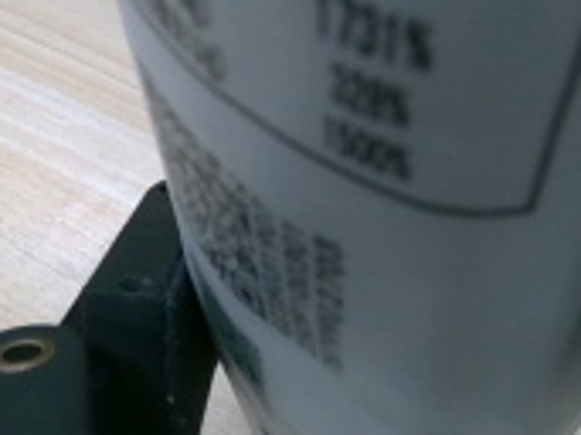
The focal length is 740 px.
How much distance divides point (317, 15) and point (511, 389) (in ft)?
0.120

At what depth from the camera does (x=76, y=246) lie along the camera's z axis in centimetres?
16.2

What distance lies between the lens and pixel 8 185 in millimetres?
172

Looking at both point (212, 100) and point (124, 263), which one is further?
point (124, 263)

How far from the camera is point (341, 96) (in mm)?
43

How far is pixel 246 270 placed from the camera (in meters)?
0.062

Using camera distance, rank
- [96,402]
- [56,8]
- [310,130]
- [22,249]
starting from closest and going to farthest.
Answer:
[310,130] → [96,402] → [22,249] → [56,8]

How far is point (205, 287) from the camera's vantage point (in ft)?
0.245

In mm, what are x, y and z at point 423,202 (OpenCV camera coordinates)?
(9, -1, 47)

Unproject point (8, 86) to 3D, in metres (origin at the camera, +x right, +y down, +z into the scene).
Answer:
(-0.072, -0.034, 0.192)

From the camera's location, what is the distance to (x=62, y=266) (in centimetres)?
15.9

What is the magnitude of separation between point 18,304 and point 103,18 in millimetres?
93

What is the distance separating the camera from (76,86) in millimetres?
192

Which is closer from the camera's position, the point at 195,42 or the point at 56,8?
the point at 195,42

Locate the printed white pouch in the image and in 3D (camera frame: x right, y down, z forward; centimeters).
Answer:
(460, 110), at (1.0, -0.6, 4.1)

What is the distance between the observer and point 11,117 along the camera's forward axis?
0.185m
